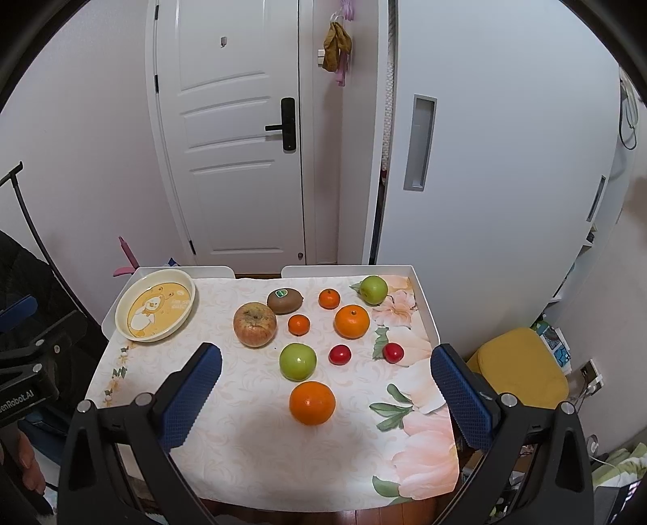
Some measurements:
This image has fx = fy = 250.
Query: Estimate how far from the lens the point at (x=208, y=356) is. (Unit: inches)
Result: 3.7 in
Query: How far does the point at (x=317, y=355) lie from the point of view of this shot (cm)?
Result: 38.3 cm
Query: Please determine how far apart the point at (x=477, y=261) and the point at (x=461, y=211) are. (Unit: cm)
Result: 19.0 cm
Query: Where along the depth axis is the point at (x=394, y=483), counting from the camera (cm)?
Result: 22.4 cm
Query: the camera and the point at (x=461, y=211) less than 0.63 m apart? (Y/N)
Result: Y
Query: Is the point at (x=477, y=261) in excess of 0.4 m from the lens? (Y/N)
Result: Y
